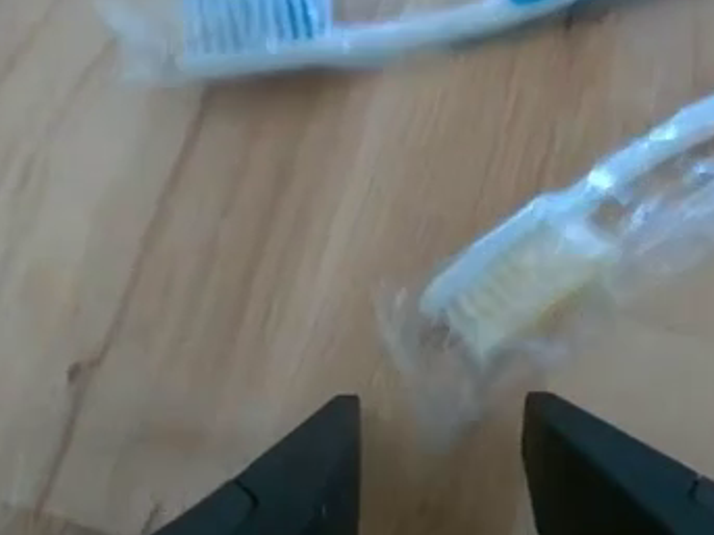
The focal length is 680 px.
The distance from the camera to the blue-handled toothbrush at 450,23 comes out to fourteen centimetres.
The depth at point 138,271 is thirteen centimetres.
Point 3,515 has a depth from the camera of eleven centimetres.
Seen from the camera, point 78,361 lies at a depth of twelve centimetres.
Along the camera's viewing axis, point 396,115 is fourteen centimetres out.
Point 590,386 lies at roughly eleven centimetres from the camera.
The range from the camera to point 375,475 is eleven centimetres.
